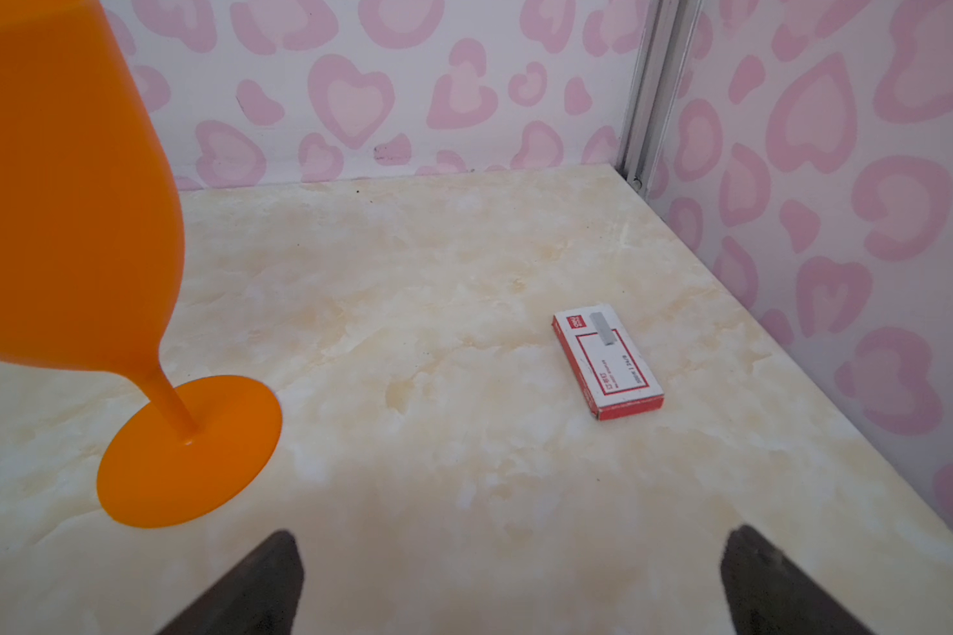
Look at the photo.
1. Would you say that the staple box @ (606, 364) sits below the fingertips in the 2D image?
No.
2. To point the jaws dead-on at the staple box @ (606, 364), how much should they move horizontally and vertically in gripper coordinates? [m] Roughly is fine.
Right: 0.05 m and down: 0.05 m.
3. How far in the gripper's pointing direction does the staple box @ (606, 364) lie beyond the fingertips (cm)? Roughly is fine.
14 cm.
